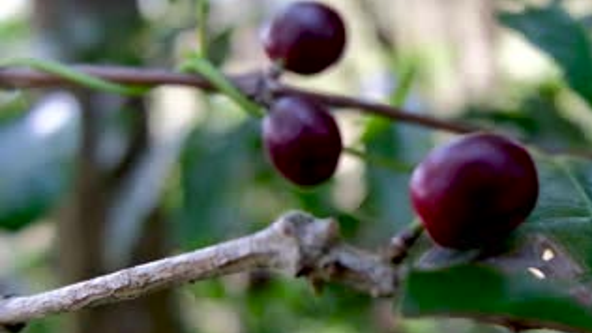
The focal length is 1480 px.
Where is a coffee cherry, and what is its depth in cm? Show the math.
Location: (474, 189)
Opposite edges: (418, 214), (534, 165)
Size in the image = √((534 − 418)² + (214 − 165)²) = 126 px
Physical size ≈ 1.5 cm
Depth = focal length × physical size / size in the image = 1480 × 1.5 / 126 = 17.6 cm
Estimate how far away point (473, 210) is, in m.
0.178
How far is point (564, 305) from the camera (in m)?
0.168
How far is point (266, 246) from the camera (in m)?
0.182
